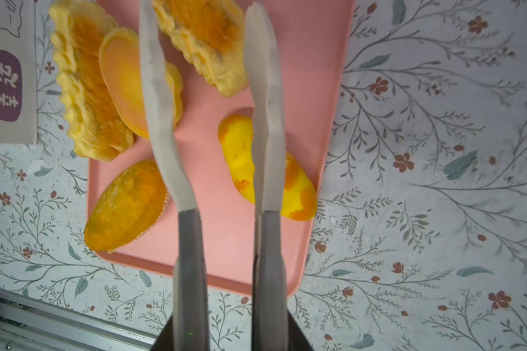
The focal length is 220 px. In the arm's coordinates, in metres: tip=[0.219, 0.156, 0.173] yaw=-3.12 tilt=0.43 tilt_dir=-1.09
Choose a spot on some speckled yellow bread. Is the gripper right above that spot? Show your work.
Speckled yellow bread: at (203, 25)
Going straight down, the gripper lands at: (229, 313)
Error right in the image ≈ -0.045 m
Error up in the image ≈ 0.176 m
Image right, in the arm's axes = (cos(yaw), sin(yaw)) = (cos(-3.12), sin(-3.12)) = (-1.000, -0.022)
Image up, in the arm's axes = (-sin(yaw), cos(yaw)) = (0.022, -1.000)
Move = error right × image right + error up × image up = -0.045 × (-1.000, -0.022) + 0.176 × (0.022, -1.000) = (0.049, -0.175) m
New position = tip + move = (0.219, 0.156) + (0.049, -0.175) = (0.268, -0.019) m
Distance to move = √(0.049² + (-0.175)²) = 0.182 m
Lined up (within 0.02 m)? 0.182 ≥ 0.02, so no
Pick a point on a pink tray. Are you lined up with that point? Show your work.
Pink tray: at (310, 25)
Going straight down, the gripper lands at: (229, 313)
Error right in the image ≈ 0.052 m
Error up in the image ≈ 0.192 m
Image right, in the arm's axes = (cos(yaw), sin(yaw)) = (cos(-3.12), sin(-3.12)) = (-1.000, -0.022)
Image up, in the arm's axes = (-sin(yaw), cos(yaw)) = (0.022, -1.000)
Move = error right × image right + error up × image up = 0.052 × (-1.000, -0.022) + 0.192 × (0.022, -1.000) = (-0.048, -0.193) m
New position = tip + move = (0.219, 0.156) + (-0.048, -0.193) = (0.171, -0.037) m
Distance to move = √((-0.048)² + (-0.193)²) = 0.199 m
Lined up (within 0.02 m)? 0.199 ≥ 0.02, so no
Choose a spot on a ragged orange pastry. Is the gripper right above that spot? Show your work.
Ragged orange pastry: at (131, 204)
Going straight down, the gripper lands at: (229, 313)
Error right in the image ≈ -0.117 m
Error up in the image ≈ 0.026 m
Image right, in the arm's axes = (cos(yaw), sin(yaw)) = (cos(-3.12), sin(-3.12)) = (-1.000, -0.022)
Image up, in the arm's axes = (-sin(yaw), cos(yaw)) = (0.022, -1.000)
Move = error right × image right + error up × image up = -0.117 × (-1.000, -0.022) + 0.026 × (0.022, -1.000) = (0.118, -0.023) m
New position = tip + move = (0.219, 0.156) + (0.118, -0.023) = (0.337, 0.133) m
Distance to move = √(0.118² + (-0.023)²) = 0.120 m
Lined up (within 0.02 m)? 0.120 ≥ 0.02, so no
